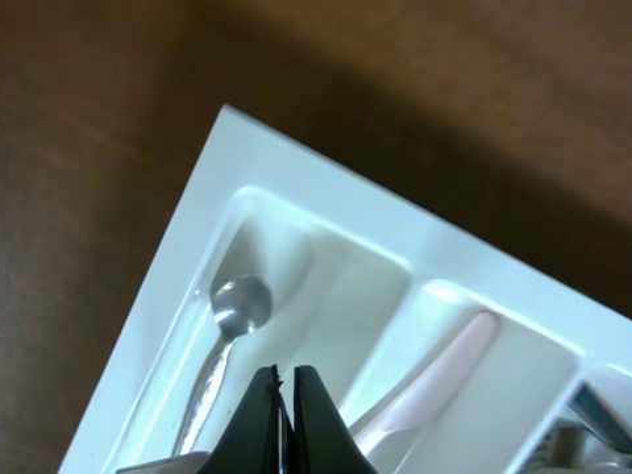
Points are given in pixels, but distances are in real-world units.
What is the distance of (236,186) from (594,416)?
0.234m

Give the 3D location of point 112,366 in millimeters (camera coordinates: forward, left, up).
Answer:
(159, 78, -50)

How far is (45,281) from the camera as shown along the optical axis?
0.198 metres

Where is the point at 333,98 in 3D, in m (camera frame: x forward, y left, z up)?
(0.194, -0.008, 0.063)

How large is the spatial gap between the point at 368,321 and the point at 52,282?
156 millimetres

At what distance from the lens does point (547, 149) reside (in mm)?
211

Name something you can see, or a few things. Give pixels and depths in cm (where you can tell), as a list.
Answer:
- small spoon [231, 316]
- pink handle [435, 375]: 22.3 cm

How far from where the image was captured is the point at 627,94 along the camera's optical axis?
0.209 metres

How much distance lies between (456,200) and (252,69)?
0.114 meters

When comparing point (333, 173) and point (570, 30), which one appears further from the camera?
point (570, 30)

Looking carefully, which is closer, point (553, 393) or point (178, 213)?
point (178, 213)

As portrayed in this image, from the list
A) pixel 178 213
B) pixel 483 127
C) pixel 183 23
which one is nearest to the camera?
pixel 178 213

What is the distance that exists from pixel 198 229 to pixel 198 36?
9.0cm

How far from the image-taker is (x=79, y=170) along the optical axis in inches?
7.42

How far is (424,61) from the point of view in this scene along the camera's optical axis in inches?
7.70

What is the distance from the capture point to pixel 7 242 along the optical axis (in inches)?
7.55

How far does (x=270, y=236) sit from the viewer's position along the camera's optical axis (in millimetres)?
203

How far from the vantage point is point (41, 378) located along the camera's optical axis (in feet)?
0.684
